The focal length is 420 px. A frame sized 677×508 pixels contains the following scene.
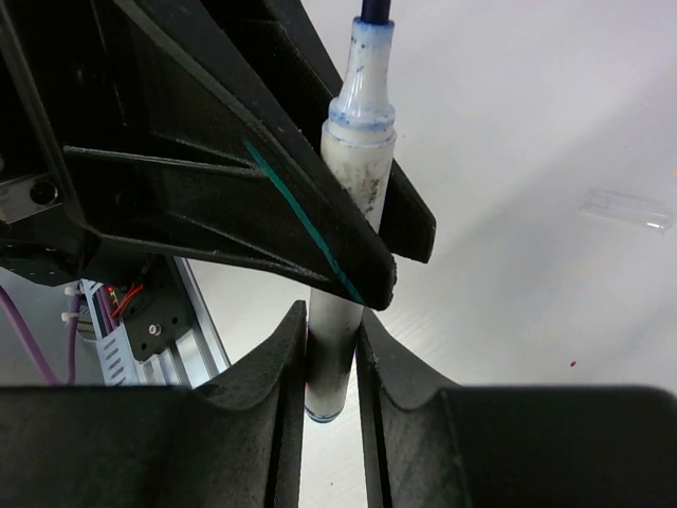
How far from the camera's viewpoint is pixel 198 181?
0.097 meters

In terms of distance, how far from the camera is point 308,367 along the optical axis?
129 millimetres

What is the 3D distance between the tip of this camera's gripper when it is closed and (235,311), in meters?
0.221

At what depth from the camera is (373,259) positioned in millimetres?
82

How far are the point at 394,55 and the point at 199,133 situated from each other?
0.314m

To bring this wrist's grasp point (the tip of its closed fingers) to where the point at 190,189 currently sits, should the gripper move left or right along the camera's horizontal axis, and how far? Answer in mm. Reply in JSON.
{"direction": "left", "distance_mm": 33}

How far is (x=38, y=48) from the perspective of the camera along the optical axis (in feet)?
0.270

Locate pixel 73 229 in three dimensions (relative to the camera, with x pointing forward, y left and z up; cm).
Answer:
(30.8, 19.8, 1.9)

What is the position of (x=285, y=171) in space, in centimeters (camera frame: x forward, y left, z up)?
(8.1, 1.0, 1.6)

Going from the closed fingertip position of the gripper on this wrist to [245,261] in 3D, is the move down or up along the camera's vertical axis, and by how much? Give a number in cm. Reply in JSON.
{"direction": "up", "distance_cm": 1.9}

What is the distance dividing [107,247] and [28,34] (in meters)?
0.305

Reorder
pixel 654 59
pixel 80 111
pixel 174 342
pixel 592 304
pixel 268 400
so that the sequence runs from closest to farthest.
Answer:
pixel 268 400
pixel 80 111
pixel 592 304
pixel 654 59
pixel 174 342

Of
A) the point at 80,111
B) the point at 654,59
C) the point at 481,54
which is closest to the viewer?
the point at 80,111

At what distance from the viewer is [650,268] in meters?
0.235

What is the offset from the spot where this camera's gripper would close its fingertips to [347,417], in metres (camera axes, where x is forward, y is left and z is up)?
(0.137, -0.009, -0.092)

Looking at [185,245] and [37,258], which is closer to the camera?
[185,245]

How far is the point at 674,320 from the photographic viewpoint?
8.82 inches

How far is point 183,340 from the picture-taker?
36.4 cm

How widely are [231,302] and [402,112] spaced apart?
0.702ft

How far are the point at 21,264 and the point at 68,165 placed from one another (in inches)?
10.23

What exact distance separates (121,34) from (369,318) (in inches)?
3.74

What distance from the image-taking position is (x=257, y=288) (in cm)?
34.9

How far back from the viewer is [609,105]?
27.0 cm

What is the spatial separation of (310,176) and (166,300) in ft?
1.095

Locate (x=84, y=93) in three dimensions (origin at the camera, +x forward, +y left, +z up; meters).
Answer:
(0.092, 0.057, 0.036)

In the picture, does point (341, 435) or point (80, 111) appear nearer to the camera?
point (80, 111)
